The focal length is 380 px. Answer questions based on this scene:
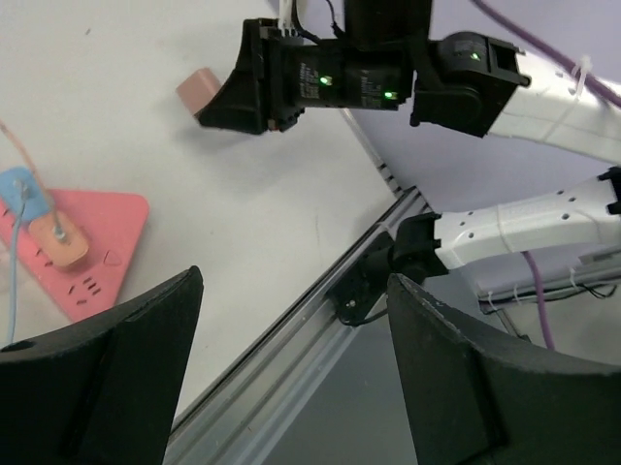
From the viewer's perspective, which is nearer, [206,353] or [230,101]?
[230,101]

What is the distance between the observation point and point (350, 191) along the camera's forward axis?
0.676 meters

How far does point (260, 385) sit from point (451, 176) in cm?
56.2

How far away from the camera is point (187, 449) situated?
0.370m

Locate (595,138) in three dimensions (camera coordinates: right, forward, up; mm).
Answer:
(254, 334, 86)

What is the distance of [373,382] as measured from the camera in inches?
21.75

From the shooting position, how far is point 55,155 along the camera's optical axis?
38.7 centimetres

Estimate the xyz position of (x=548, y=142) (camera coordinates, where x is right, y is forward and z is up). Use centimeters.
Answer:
(21.9, 34.4, 8.4)

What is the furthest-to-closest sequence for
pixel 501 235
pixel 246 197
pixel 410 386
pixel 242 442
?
pixel 246 197 → pixel 501 235 → pixel 242 442 → pixel 410 386

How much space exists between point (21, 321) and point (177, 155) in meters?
0.247

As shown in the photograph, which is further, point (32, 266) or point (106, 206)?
point (106, 206)

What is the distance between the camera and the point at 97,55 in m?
0.455

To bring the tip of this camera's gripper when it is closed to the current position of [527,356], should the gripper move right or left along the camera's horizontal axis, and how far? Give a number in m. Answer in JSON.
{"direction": "right", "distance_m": 0.047}

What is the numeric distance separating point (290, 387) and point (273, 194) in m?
0.266

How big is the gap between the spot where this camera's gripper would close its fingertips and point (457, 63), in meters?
0.240

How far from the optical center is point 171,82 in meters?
0.511

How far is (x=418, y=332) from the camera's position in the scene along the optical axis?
0.107 m

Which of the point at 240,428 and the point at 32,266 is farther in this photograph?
the point at 240,428

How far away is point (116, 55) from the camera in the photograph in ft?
1.550

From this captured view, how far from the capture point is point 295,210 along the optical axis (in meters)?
0.574

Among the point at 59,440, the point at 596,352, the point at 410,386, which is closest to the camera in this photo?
the point at 59,440

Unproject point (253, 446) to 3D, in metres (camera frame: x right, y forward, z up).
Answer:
(-0.060, 0.411, -0.231)

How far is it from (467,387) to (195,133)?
498mm

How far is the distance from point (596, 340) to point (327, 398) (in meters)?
0.667

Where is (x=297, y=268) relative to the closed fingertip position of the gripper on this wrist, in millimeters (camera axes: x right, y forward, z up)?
(-11, 389, -30)

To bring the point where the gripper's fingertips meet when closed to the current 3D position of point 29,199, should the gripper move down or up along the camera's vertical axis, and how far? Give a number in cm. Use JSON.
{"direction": "up", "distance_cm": 4.6}

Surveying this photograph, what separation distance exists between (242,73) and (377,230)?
0.405 m
